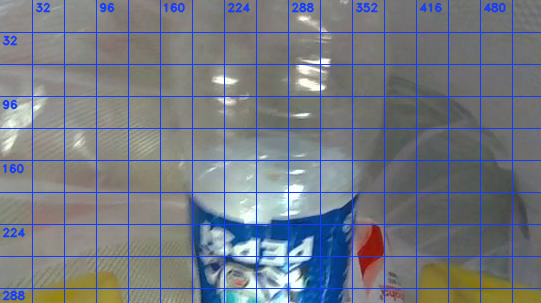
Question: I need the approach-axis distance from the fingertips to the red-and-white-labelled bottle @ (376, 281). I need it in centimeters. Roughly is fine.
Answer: 9 centimetres

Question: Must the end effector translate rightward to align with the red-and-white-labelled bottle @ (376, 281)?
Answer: yep

